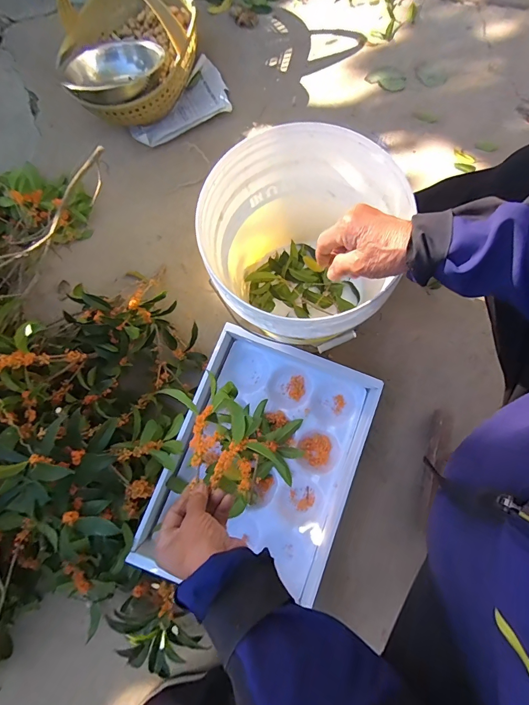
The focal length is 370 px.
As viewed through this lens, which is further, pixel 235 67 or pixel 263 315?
pixel 235 67

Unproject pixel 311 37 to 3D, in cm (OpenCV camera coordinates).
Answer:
(14.4, -97.0, 103.8)

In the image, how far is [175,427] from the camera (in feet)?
2.393

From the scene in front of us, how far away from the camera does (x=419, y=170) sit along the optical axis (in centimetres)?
90.9

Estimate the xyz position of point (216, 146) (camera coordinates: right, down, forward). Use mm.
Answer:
(-130, -565, 970)

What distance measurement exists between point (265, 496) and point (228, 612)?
0.446 metres

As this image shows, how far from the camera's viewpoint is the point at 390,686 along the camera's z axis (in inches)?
11.73

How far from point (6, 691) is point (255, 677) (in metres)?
0.778

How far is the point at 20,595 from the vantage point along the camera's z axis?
2.697 feet

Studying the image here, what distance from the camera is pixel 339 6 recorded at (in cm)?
106.7

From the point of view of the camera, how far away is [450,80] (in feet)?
3.126

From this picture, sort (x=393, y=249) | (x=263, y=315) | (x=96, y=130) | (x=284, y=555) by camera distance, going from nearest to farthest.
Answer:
(x=393, y=249), (x=263, y=315), (x=284, y=555), (x=96, y=130)

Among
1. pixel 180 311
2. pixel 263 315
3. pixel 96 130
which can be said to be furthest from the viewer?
pixel 96 130

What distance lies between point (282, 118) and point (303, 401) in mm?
802

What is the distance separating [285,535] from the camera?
2.536ft

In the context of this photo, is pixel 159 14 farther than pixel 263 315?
Yes

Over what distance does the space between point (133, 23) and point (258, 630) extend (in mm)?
1437

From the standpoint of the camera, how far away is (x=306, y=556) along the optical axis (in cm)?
74.4

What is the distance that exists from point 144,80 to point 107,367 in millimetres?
695

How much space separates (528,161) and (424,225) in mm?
228

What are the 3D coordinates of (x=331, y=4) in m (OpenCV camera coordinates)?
(0.214, -1.118, 1.070)

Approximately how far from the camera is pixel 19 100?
1107 mm

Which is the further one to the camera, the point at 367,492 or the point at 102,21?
the point at 102,21
